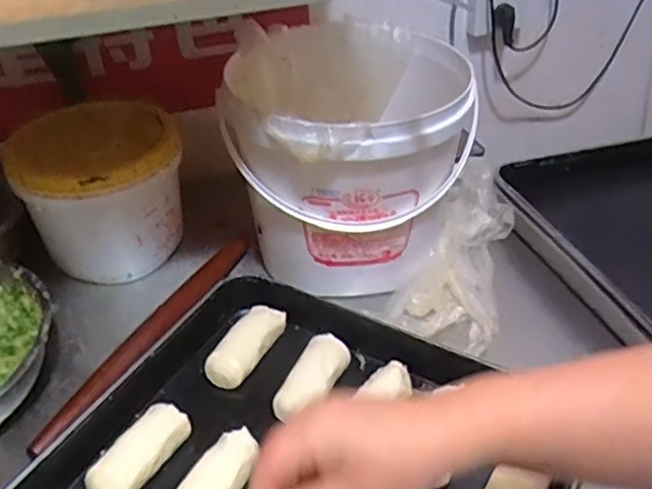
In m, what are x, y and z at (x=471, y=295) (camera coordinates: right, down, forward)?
(0.164, 0.057, 0.723)

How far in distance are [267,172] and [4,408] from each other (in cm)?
33.1

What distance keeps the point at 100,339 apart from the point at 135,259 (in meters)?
0.113

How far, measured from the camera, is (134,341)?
675mm

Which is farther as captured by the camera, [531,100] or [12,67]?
[531,100]

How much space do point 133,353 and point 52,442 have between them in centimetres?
11.2

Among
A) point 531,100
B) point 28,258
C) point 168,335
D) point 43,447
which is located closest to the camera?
point 43,447

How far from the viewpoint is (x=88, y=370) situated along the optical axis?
0.672 metres

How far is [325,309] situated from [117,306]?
0.821 feet

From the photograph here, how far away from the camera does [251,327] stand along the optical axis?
67.8 centimetres

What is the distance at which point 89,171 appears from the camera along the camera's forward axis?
71.4 cm

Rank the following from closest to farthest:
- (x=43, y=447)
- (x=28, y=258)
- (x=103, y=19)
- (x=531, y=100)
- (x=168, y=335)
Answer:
1. (x=103, y=19)
2. (x=43, y=447)
3. (x=168, y=335)
4. (x=28, y=258)
5. (x=531, y=100)

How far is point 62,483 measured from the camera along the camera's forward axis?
0.554m

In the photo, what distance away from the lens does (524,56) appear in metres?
0.990

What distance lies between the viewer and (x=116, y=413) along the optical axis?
1.958ft

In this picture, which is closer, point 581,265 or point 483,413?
point 483,413

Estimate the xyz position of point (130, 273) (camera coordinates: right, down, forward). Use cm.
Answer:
(-23.7, 3.6, 78.3)

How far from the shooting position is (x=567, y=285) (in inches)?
30.00

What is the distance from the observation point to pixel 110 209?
0.724 m

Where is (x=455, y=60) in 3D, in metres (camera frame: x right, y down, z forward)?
(0.152, -0.216, 0.745)

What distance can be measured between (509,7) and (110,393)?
782mm

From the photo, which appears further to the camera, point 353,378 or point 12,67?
point 12,67

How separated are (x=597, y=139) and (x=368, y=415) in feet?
4.362
